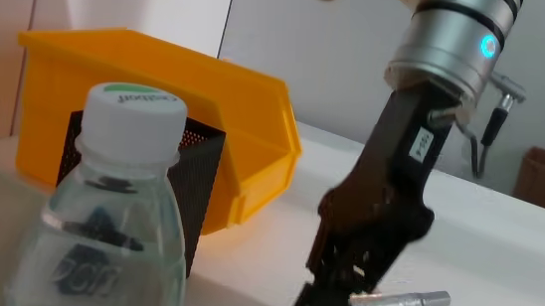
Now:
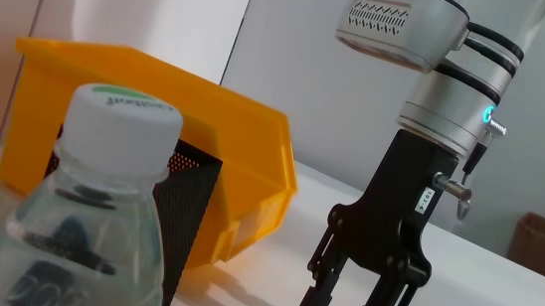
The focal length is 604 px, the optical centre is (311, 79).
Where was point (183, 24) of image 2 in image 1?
out of view
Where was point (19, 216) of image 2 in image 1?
[52, 206]
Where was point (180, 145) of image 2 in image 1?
[187, 125]
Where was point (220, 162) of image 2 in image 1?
[224, 133]
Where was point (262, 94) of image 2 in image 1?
[259, 60]
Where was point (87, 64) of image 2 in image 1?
[87, 50]
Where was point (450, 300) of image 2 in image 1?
[454, 240]
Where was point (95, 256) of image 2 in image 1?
[123, 236]
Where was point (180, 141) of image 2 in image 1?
[187, 122]
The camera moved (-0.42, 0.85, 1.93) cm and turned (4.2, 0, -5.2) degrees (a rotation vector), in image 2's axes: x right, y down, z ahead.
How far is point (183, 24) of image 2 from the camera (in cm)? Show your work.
Match in image 1: out of view, so can't triangulate
Estimated depth ~ 77.8 cm
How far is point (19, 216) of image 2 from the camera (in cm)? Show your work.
Match in image 1: (52, 206)
Lens distortion: small
Without the rotation = (52, 206) rotated by (-4.2, 0, 5.2) degrees = (35, 228)
Shift in x = 35 - 19 = 16 px
Pixels from centre = 35 - 311 = -276 px
Depth = (focal length * move right - pixels from centre * move ahead) / shift = (604 * (-0.42) - (-276) * 1.93) / 16 = (-253.68 - (-532.68)) / 16 = 279 / 16 = 17.4 cm
